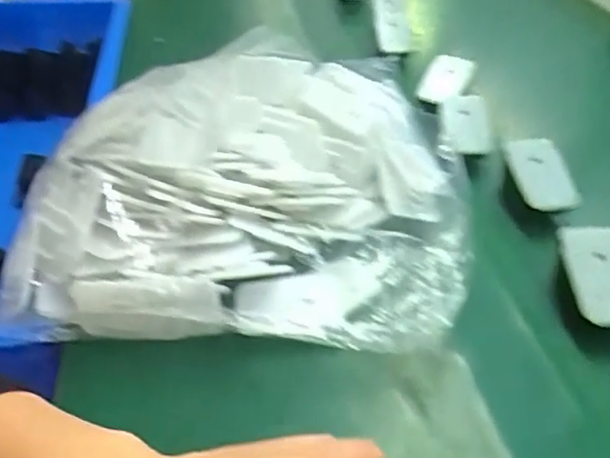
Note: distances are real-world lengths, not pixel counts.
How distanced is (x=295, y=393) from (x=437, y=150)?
190 millimetres

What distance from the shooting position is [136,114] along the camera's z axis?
41.8 cm

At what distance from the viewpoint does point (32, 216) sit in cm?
37.3

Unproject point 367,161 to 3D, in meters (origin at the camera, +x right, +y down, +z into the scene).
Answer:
(0.050, -0.054, 0.447)

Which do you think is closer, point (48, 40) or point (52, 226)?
point (52, 226)

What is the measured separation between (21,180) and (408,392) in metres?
0.526

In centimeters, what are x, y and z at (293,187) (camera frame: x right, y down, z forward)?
(-0.8, -3.0, 40.8)

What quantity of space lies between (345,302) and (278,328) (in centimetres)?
5.1

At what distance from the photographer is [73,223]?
0.362 meters

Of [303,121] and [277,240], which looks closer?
[277,240]

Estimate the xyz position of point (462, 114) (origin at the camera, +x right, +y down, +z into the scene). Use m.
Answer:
(0.137, -0.099, 0.485)

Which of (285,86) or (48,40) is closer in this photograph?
(285,86)

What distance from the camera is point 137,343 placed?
363mm

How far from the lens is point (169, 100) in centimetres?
43.0

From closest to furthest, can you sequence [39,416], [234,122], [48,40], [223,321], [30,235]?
[39,416]
[223,321]
[30,235]
[234,122]
[48,40]

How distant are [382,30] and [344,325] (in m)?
0.442

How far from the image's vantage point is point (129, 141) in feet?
1.367

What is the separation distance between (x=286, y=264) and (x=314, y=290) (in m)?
0.028

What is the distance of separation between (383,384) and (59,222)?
236mm

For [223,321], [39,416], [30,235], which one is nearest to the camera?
[39,416]

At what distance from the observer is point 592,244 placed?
0.368 metres

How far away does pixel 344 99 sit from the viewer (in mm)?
503

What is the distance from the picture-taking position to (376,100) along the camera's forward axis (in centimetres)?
50.2
